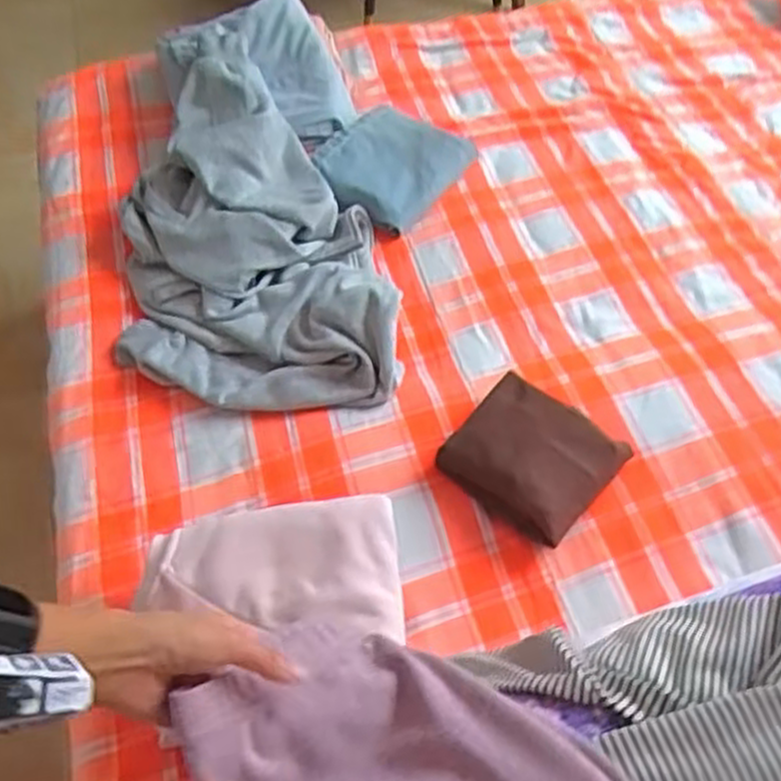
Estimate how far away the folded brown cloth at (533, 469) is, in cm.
88.8
